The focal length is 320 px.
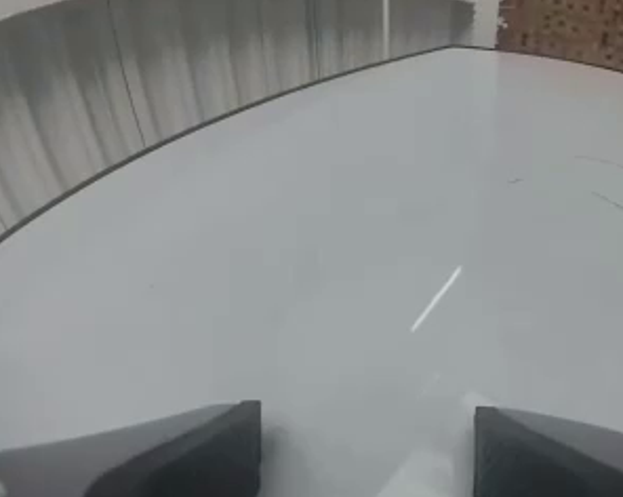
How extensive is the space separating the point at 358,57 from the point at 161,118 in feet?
4.363

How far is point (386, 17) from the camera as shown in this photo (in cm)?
166.1

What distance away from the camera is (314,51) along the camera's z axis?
1.751m

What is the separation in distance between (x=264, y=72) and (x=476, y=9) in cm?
202.7

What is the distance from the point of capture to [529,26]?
6.102 feet

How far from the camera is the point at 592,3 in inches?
55.23

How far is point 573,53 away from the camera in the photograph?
5.565 feet

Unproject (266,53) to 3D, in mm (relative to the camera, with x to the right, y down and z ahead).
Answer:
(-268, -1043, 1585)

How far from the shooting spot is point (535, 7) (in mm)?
1747

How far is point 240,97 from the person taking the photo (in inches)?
63.77

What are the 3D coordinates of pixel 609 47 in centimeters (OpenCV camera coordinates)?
(206.8, -150.9, 146.1)

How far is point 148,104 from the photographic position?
1360 millimetres

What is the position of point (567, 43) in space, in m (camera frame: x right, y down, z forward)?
(1.867, -1.611, 1.697)

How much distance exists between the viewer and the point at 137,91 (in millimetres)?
1305
